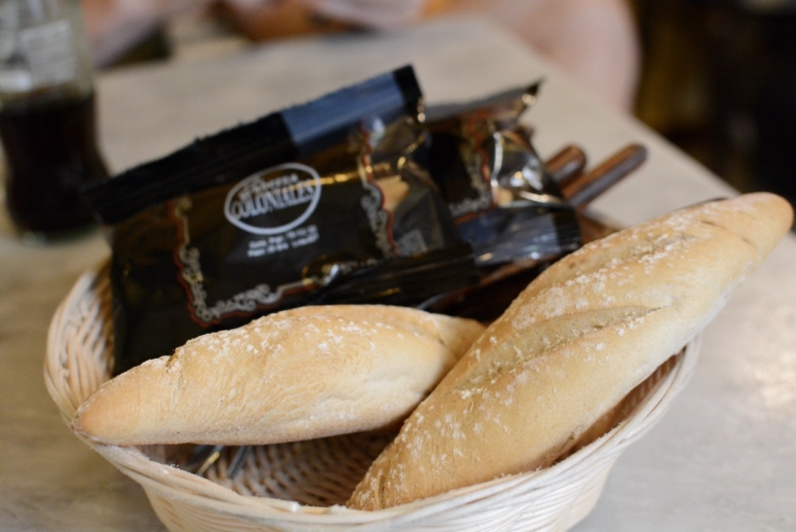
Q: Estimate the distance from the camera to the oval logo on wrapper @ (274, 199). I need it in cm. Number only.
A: 45.6
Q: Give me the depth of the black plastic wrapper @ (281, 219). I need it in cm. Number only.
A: 45.5
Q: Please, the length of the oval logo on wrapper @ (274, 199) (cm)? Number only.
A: 4.0
